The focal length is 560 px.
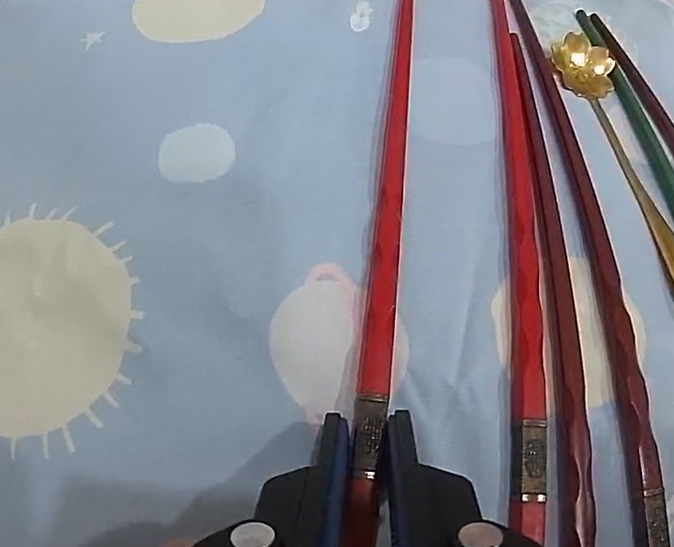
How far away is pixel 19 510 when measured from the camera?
111 mm

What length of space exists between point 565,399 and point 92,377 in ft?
0.391

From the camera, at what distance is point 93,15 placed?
0.641ft

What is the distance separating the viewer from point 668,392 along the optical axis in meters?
0.132

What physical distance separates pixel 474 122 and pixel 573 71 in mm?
51

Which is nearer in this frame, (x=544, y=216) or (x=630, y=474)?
(x=630, y=474)

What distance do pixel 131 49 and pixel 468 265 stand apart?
143mm

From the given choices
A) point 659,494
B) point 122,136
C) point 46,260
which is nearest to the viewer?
point 659,494

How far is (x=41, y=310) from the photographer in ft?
0.445

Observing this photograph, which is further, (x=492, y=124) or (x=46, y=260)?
(x=492, y=124)

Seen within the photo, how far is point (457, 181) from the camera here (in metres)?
0.162

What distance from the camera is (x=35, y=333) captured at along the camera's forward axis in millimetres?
132

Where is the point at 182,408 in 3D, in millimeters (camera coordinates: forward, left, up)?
(126, 37, -32)

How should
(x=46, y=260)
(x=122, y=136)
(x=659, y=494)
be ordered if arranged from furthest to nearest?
(x=122, y=136)
(x=46, y=260)
(x=659, y=494)

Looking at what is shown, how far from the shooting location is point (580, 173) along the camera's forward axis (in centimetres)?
16.3

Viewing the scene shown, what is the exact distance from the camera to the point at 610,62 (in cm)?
18.7

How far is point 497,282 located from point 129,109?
0.420 ft

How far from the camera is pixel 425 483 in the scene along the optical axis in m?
0.089

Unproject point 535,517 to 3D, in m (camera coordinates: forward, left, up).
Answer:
(0.115, -0.046, -0.057)

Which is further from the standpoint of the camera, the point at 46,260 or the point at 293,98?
the point at 293,98

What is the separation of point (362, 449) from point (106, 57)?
162 mm

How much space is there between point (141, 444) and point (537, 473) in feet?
0.308

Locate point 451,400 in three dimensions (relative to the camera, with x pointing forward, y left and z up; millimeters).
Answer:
(130, -27, -31)
